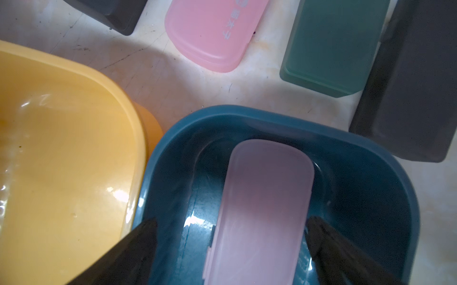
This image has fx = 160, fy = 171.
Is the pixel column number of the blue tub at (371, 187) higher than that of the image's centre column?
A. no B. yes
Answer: B
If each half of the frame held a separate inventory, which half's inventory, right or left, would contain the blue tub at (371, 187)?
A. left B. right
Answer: B
